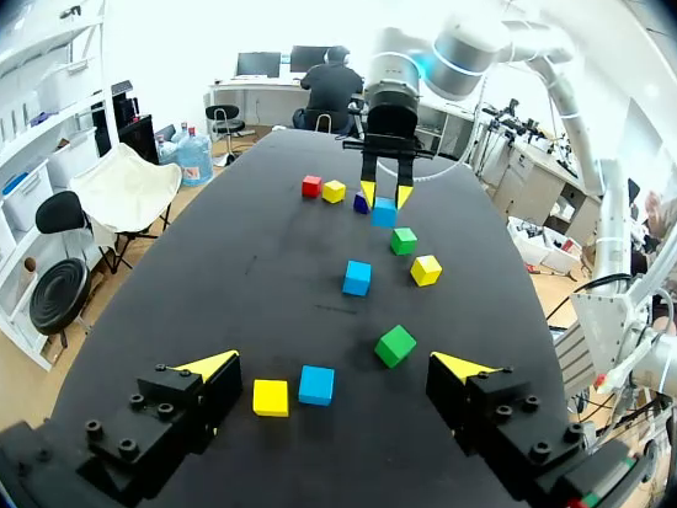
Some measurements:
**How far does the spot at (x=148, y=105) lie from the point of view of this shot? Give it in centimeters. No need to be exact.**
151

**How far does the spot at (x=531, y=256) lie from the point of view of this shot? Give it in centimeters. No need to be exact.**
164

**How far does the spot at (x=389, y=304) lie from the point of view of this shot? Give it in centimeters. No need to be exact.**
33

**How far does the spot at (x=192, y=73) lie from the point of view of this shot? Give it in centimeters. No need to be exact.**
189

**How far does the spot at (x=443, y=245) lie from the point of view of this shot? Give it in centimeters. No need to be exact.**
44

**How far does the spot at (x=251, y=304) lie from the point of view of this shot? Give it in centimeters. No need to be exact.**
30

